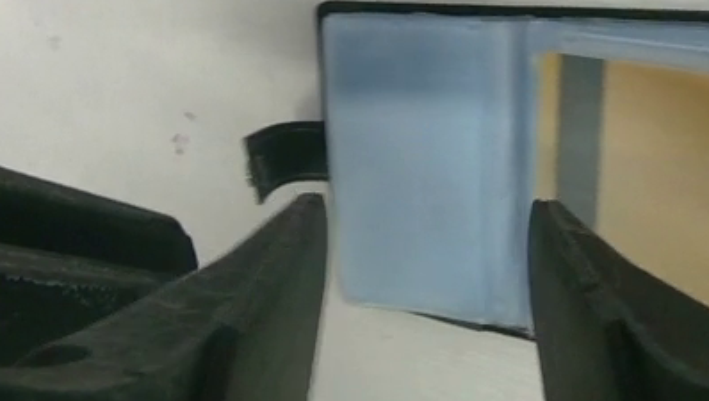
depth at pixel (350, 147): 0.25 m
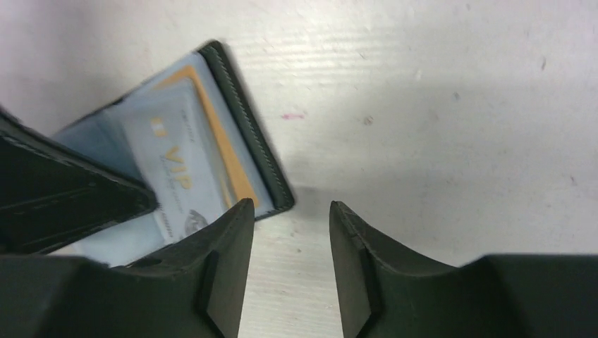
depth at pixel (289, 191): 0.18 m
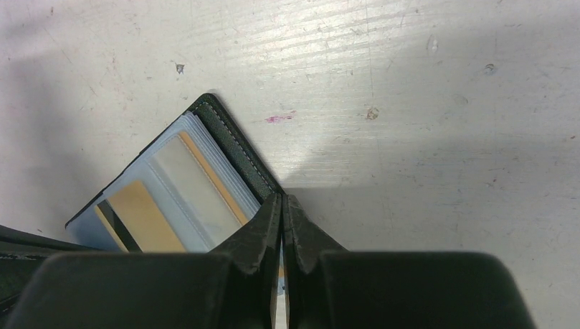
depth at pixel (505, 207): 0.12 m
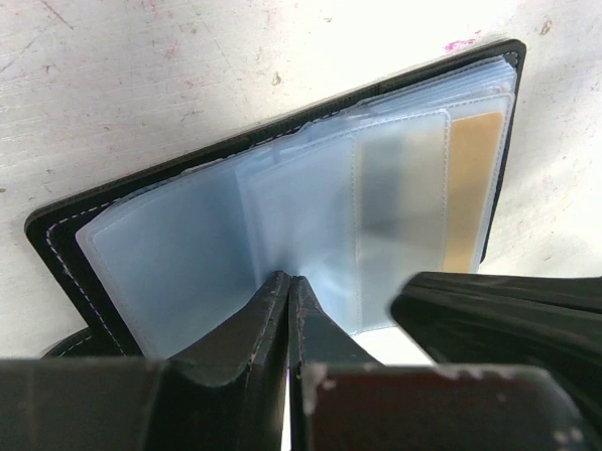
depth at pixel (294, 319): 0.10 m
